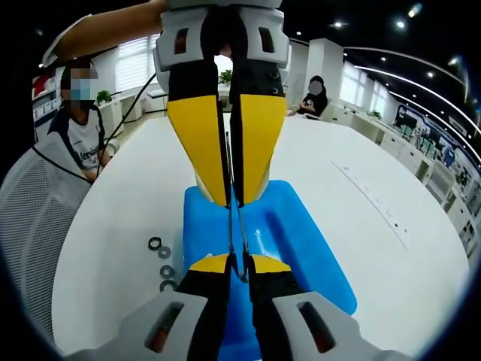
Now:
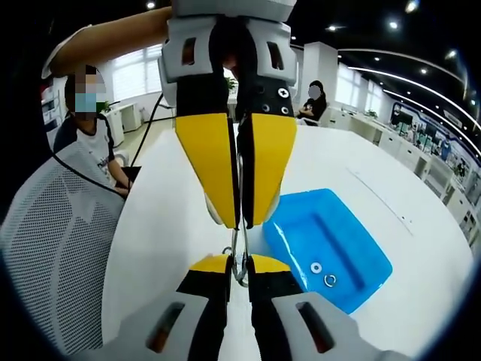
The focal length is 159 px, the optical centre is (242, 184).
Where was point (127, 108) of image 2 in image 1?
[128, 99]
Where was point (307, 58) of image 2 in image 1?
[311, 54]
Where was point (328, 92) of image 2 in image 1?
[331, 89]
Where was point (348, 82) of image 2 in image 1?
[353, 81]
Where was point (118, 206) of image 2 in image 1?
[83, 192]
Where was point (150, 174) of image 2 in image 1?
[118, 162]
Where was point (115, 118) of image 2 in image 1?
[115, 108]
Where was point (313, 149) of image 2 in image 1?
[296, 140]
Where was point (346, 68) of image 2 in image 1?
[352, 66]
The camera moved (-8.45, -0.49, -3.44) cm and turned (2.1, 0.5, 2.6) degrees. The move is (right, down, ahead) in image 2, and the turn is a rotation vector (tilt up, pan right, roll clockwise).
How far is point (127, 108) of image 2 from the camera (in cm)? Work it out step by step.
Match in image 1: (128, 99)
Lens distortion: too large to triangulate
Depth by eye: about 282.4 cm
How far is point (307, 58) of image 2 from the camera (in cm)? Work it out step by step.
Match in image 1: (311, 54)
Lens distortion: too large to triangulate
Depth by eye: about 299.8 cm
